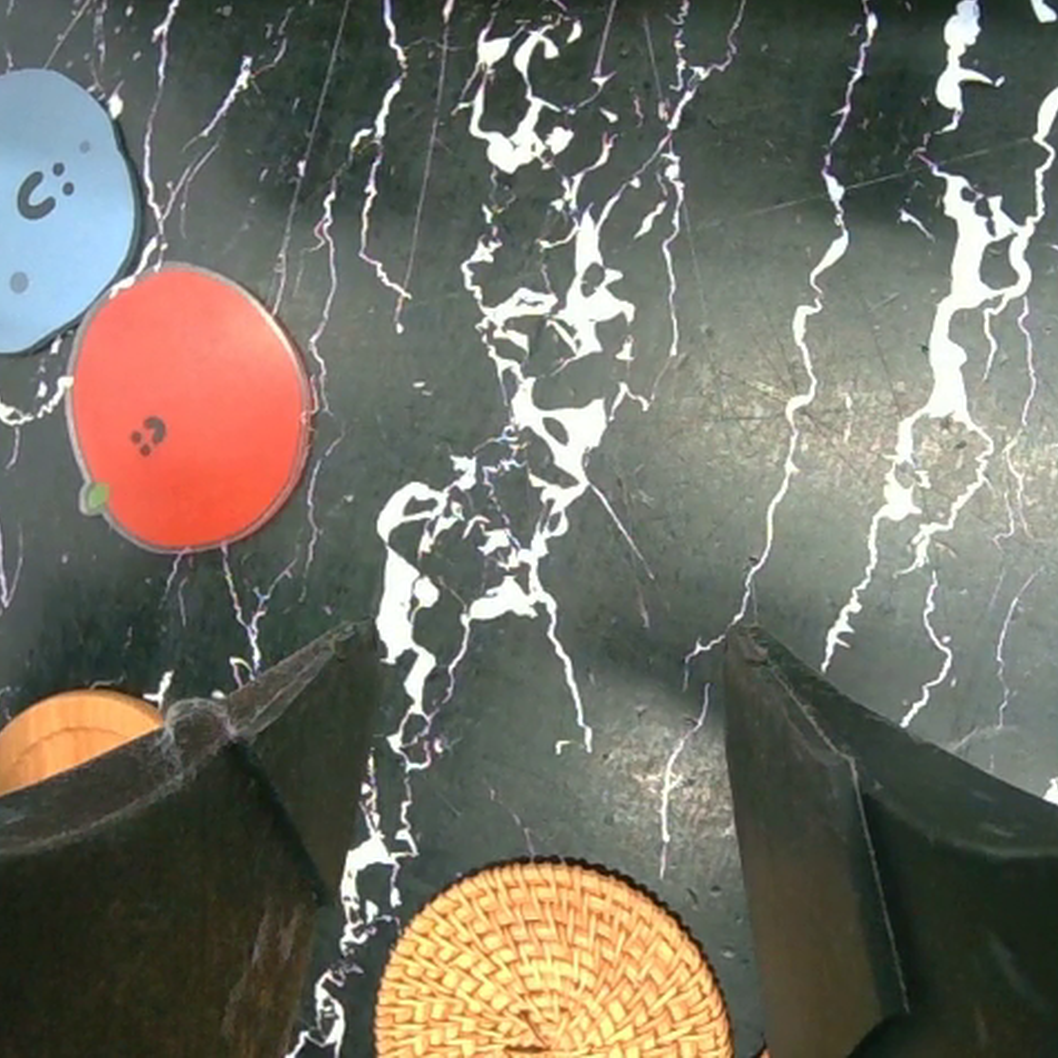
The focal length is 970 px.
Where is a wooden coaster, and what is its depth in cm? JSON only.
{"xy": [81, 722], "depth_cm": 29.5}
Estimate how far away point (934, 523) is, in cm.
24.9
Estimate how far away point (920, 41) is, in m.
0.25
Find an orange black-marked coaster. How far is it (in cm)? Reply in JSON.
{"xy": [541, 963], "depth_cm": 26.2}
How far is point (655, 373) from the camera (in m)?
0.27
